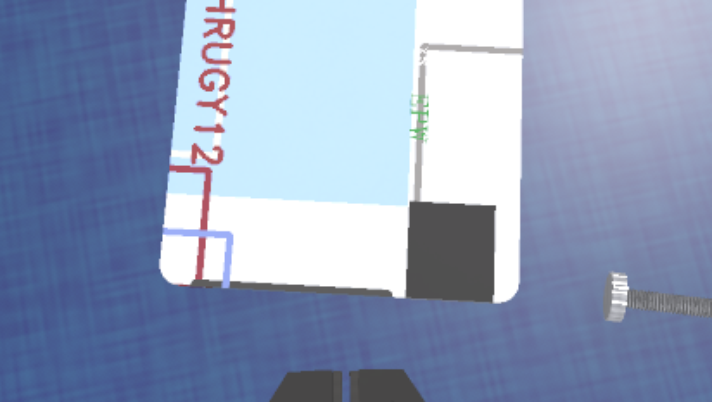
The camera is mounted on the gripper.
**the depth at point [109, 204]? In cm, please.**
19.0 cm, roughly.

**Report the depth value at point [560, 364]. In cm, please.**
Roughly 18.5 cm.

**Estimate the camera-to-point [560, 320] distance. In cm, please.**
It's roughly 18.6 cm from the lens.

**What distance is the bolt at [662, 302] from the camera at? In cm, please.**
It's 18.2 cm away.

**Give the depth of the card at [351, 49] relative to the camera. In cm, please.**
I'd say 19.5 cm.

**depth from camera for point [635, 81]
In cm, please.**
It's roughly 19.5 cm from the lens.

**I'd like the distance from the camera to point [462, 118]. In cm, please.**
It's roughly 19.3 cm from the lens.

